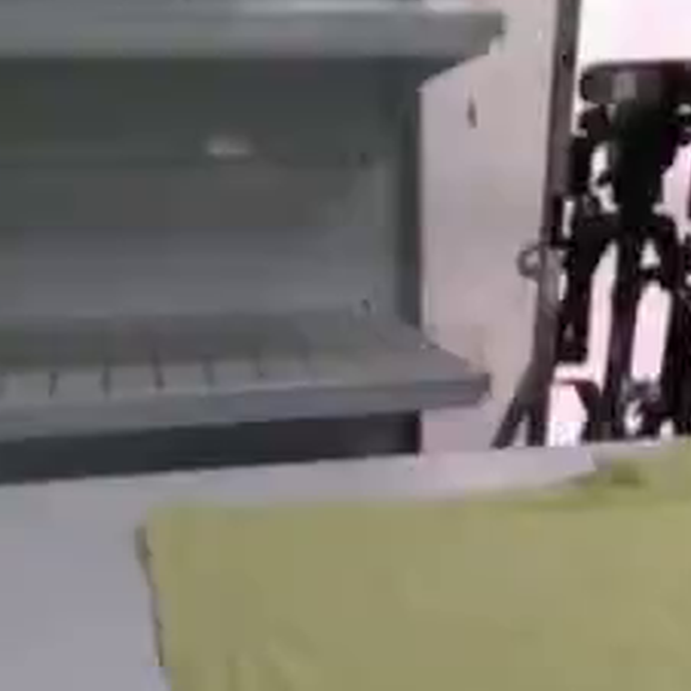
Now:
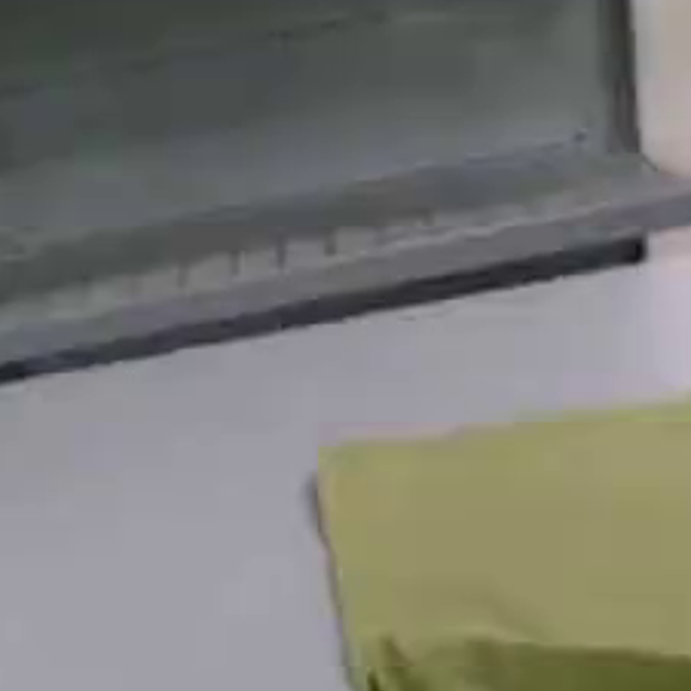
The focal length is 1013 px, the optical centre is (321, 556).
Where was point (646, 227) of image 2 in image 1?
[421, 405]
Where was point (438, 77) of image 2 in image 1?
[234, 228]
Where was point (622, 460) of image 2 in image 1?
[338, 689]
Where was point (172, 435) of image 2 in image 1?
out of view
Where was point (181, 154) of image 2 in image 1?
out of view
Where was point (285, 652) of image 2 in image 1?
out of view
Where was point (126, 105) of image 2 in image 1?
out of view
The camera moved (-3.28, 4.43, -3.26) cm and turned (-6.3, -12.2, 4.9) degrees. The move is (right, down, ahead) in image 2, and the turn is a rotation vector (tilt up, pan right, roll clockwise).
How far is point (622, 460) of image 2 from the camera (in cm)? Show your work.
In image 1: (338, 689)
Lens distortion: small
With the camera's turn undone = (338, 689) rotated by (6.3, 12.2, -4.9) degrees = (564, 567)
Parallax in y = 567 - 460 = 107 px
Pixels from centre = 567 - 556 = 11 px
Depth = (focal length · move down - pixels from centre · move ahead) / parallax = (1013 · 4.43 - 11 · (-3.26)) / 107 = (4487.59 - (-35.86)) / 107 = 4523.45 / 107 = 42.3 cm
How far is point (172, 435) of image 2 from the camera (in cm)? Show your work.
In image 1: out of view, so can't triangulate
Estimated depth ≈ 54.5 cm
